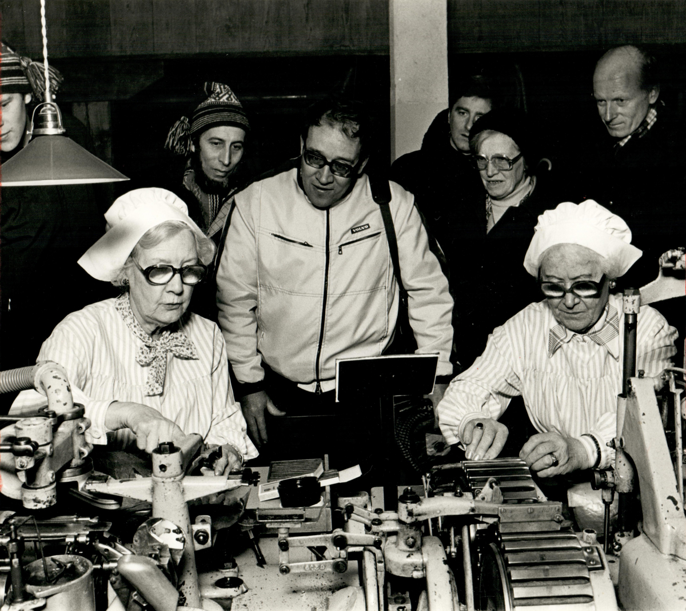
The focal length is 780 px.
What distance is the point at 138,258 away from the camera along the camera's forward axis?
94.6 inches

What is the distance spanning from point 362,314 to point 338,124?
768mm

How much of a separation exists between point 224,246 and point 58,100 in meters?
1.57

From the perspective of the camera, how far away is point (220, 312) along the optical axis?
3.21 metres

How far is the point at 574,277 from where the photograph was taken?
8.29 feet

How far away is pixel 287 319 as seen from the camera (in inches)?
126

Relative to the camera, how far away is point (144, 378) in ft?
8.10

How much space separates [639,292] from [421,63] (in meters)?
2.29

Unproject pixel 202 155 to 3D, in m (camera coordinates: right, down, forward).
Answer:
(-0.62, -0.67, 3.47)

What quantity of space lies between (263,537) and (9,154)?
206 centimetres

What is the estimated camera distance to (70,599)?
1448 millimetres

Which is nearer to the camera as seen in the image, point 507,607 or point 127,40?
point 507,607

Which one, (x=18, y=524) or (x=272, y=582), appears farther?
(x=272, y=582)

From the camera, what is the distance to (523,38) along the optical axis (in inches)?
159

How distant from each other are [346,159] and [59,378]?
162 centimetres

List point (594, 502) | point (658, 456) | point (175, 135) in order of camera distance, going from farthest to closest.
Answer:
1. point (175, 135)
2. point (594, 502)
3. point (658, 456)

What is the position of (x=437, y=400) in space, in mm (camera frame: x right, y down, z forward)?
(370, 371, 3057)

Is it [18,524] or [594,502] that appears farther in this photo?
[594,502]

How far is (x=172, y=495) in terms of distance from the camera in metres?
1.70

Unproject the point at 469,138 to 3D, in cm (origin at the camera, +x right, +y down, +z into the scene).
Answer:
(53, -70, 327)

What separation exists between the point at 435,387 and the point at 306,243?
77cm

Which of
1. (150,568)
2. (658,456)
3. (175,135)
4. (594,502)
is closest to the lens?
(150,568)

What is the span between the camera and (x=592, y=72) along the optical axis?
13.1 feet
